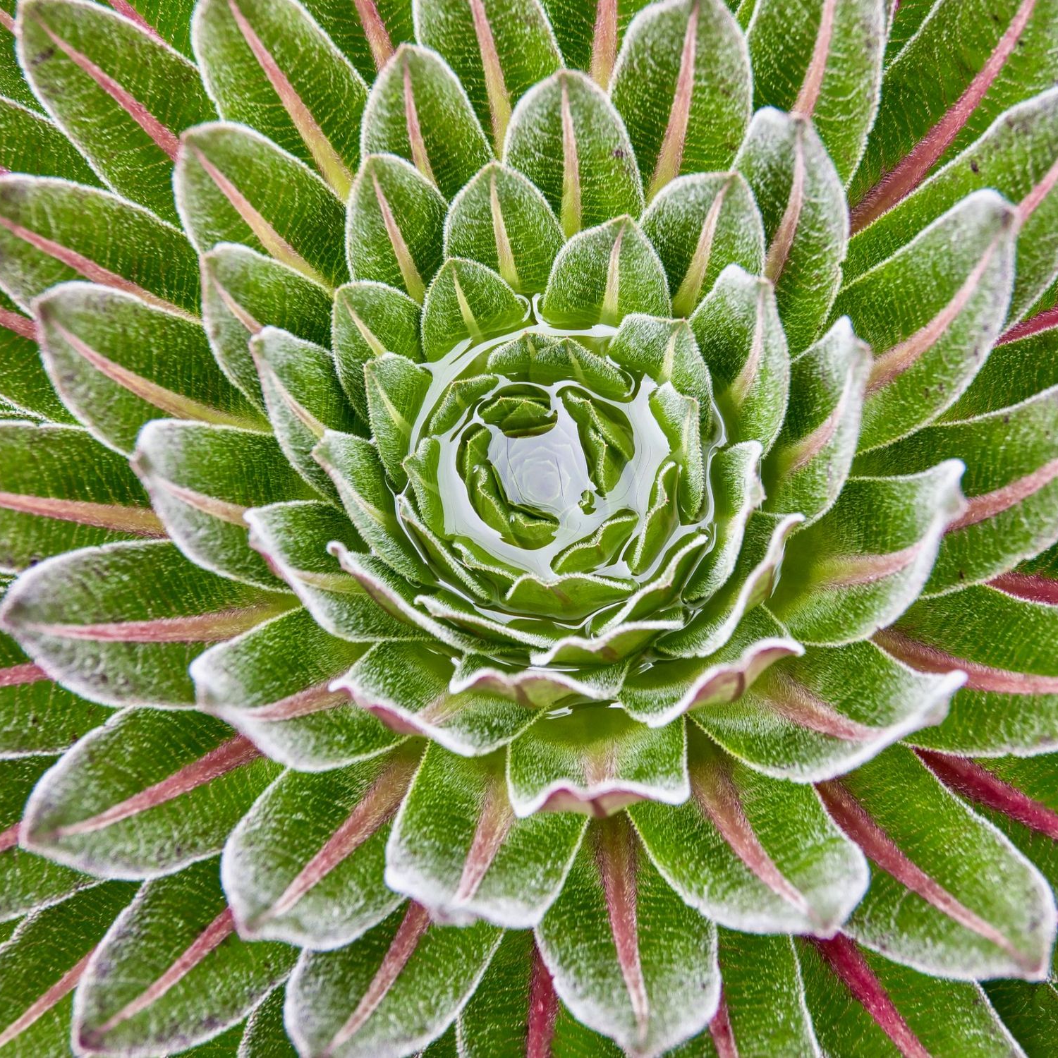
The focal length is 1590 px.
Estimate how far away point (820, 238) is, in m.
0.371
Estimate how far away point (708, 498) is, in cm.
39.3
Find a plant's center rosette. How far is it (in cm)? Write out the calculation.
Position in the image: (562, 475)
Endpoints: (435, 571), (700, 368)
Size in pixels = √((700 - 435)² + (571 - 368)²) = 334 px
Physical size ≈ 8.4 cm
Distance = focal length · physical size / size in pixels = 1590 · 8.4 / 334 = 40.0 cm
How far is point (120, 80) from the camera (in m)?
0.416
